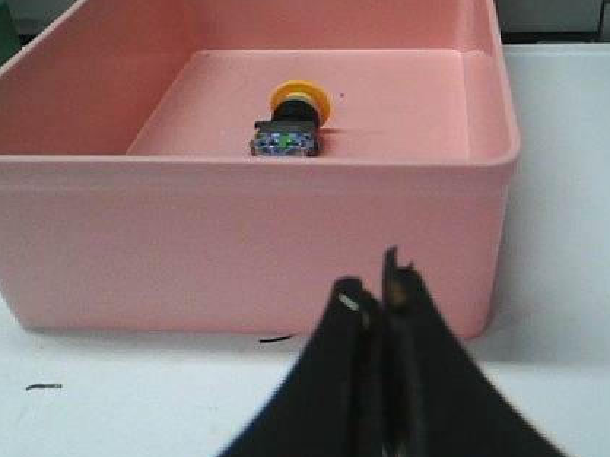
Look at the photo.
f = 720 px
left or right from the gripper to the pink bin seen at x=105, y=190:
left
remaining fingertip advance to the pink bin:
15 cm
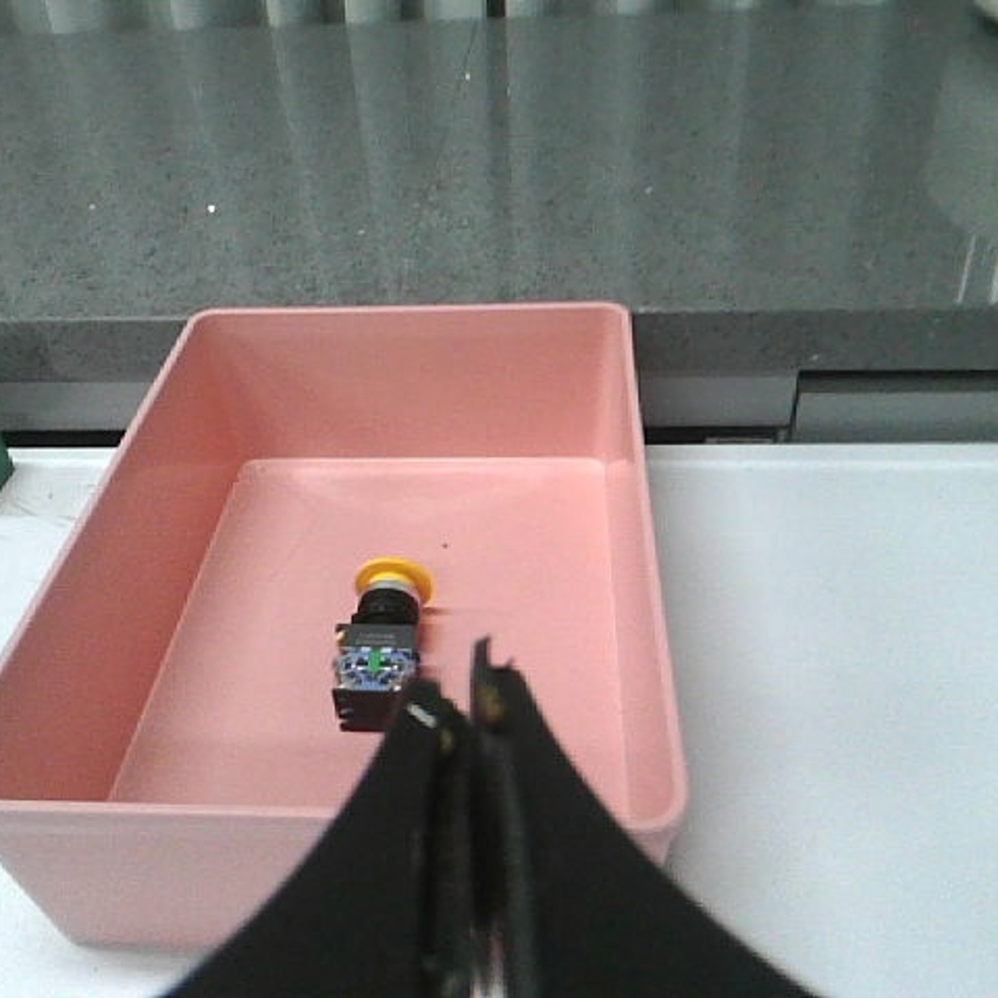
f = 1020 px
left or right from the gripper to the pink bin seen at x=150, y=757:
left
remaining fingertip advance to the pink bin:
28 cm
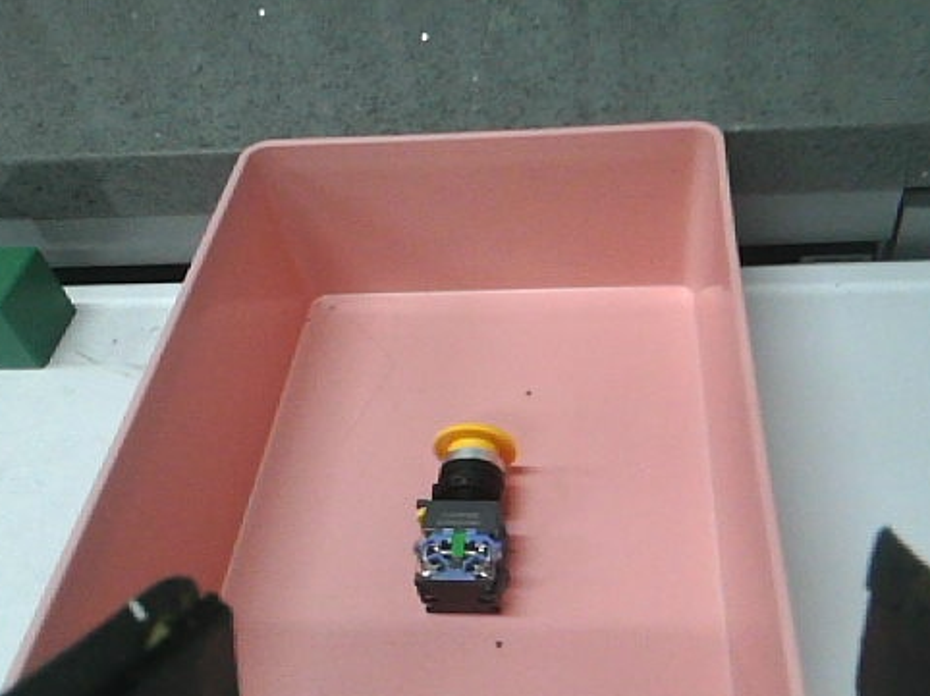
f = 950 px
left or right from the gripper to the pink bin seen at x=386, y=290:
left
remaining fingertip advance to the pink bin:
42 cm
